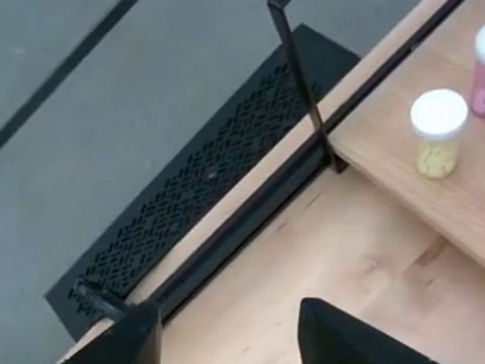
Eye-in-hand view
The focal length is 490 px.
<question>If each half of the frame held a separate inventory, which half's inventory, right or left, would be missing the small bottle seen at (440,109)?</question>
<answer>left</answer>
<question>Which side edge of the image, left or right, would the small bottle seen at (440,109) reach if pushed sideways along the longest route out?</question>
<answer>left</answer>
